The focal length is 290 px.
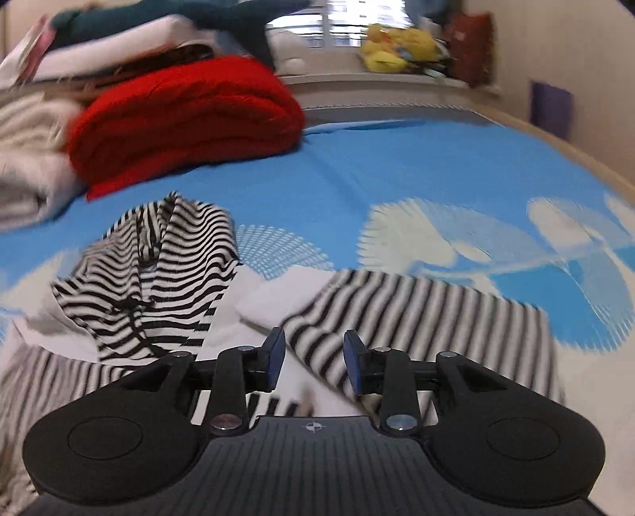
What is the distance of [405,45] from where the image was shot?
952mm

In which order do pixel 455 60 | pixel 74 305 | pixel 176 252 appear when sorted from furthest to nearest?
pixel 455 60 > pixel 176 252 > pixel 74 305

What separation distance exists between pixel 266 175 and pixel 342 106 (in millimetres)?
681

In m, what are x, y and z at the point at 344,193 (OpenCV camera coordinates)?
(0.047, -0.111, 0.447)

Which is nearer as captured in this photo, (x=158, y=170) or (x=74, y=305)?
(x=74, y=305)

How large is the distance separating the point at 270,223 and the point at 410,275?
0.201 meters

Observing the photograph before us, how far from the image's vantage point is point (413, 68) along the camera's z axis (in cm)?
102.0

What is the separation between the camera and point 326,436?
53 mm

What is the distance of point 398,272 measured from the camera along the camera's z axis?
0.298 m

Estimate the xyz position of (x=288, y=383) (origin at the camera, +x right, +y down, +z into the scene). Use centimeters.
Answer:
(-1.8, 8.3, 19.9)

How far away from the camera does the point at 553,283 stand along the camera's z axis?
0.846 ft

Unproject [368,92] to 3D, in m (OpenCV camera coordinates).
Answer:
(0.215, -0.677, 1.009)

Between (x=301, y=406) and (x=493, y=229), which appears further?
(x=493, y=229)

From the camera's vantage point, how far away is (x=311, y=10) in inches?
54.30

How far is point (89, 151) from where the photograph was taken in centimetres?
51.2

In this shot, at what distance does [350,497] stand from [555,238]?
1.476 ft

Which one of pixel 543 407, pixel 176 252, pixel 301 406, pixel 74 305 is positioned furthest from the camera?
pixel 176 252

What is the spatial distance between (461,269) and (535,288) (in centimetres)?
9.1

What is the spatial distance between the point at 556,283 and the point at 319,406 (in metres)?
0.293

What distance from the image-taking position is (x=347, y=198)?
43.3 centimetres

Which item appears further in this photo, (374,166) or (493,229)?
(374,166)

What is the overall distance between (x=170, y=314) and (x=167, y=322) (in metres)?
0.011

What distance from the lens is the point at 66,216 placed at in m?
0.515
